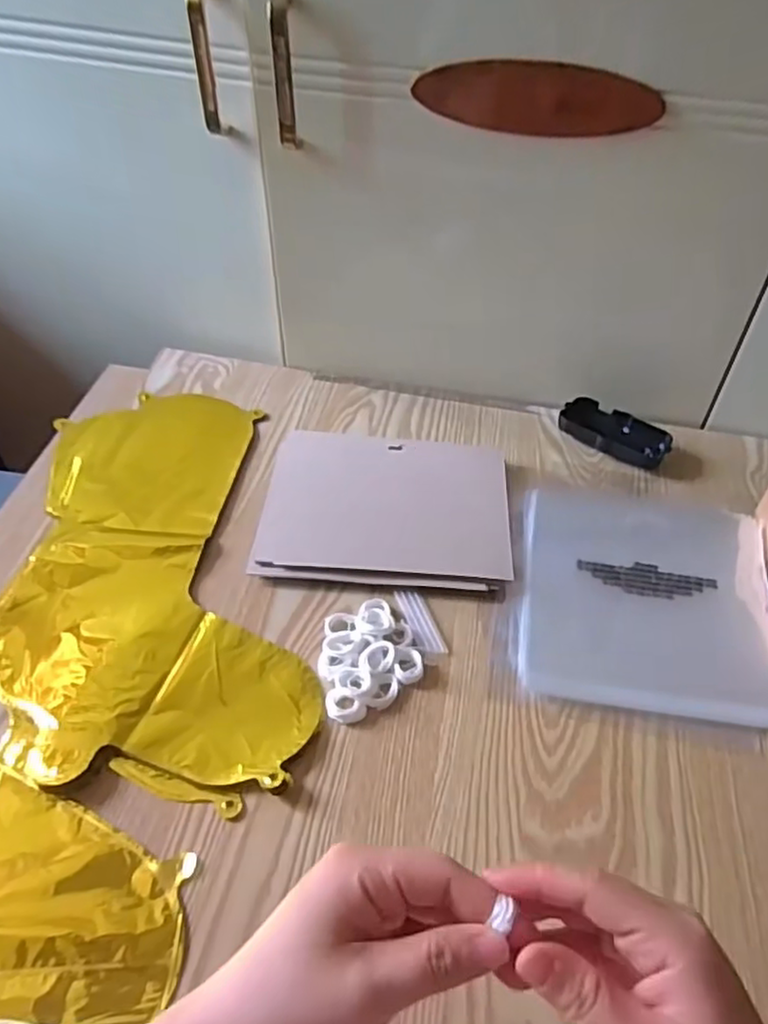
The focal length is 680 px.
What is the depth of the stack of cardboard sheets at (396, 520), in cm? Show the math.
Opposite edges: (263, 505), (510, 520)
Real size: about 21.8 cm
Apparent size = sqrt((510 - 263)^2 + (520 - 505)^2) = 247 px
Distance from the camera = focal length * real size / apparent size = 680 * 21.8 / 247 = 60.0 cm
